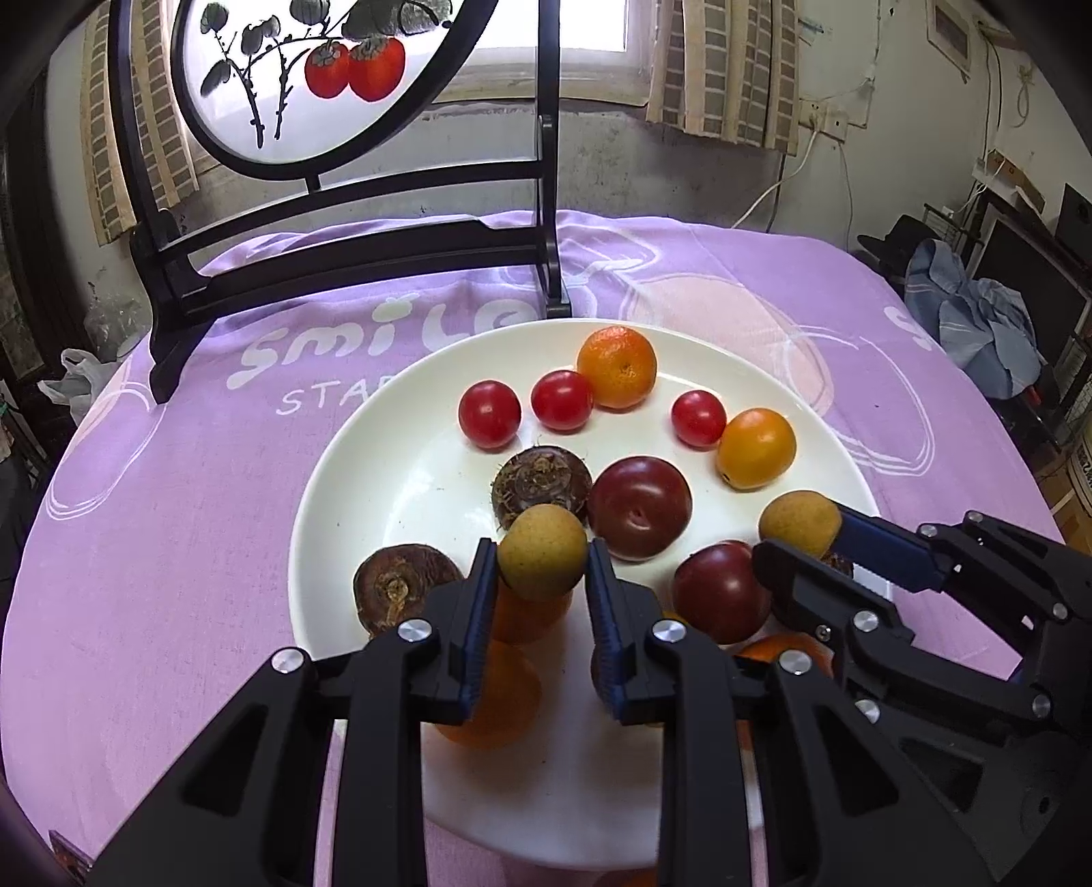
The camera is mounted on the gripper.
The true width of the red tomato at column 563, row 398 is 3 cm.
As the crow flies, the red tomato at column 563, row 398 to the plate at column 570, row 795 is 17 cm.
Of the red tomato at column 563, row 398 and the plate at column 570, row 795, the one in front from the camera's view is the plate.
